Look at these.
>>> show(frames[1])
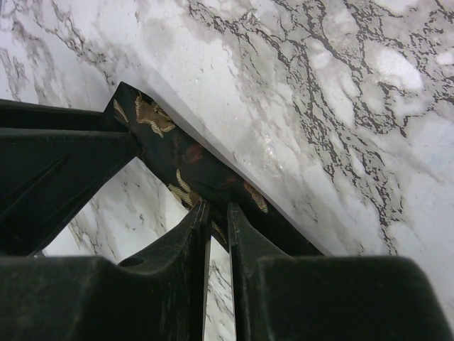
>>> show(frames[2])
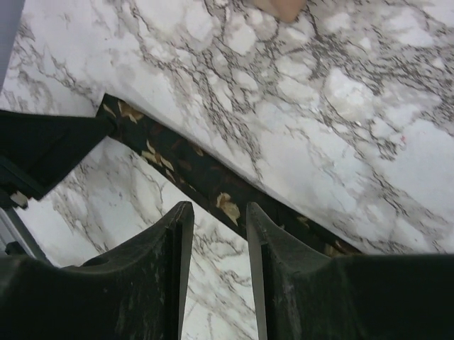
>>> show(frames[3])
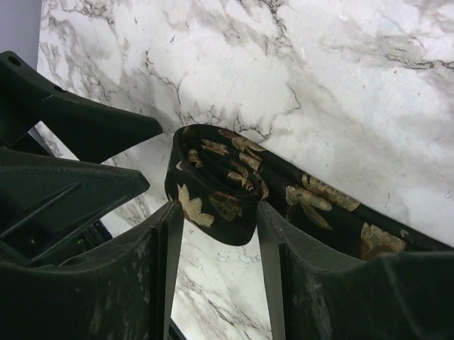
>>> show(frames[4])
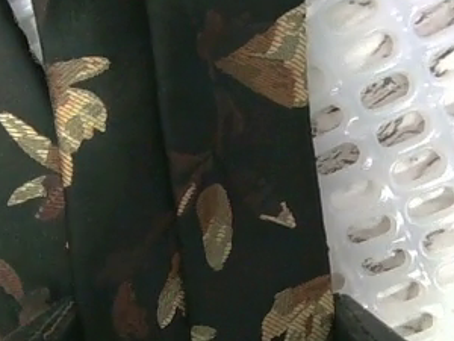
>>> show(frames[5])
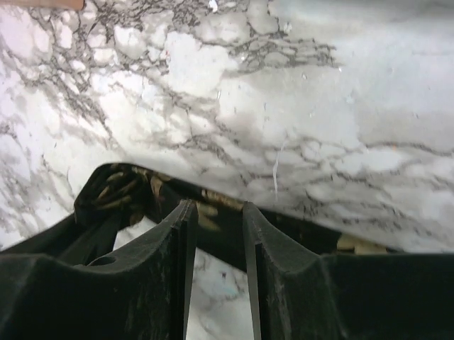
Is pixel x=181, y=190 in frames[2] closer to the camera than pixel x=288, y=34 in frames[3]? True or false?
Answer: false
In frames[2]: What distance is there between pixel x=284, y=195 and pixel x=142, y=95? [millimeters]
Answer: 162mm
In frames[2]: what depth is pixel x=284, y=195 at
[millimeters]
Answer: 207mm
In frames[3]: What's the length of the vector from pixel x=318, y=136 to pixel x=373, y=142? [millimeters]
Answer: 30mm
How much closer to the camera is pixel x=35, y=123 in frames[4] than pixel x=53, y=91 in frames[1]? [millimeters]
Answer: 113mm
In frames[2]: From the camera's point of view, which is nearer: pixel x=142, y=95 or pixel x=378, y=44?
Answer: pixel x=378, y=44
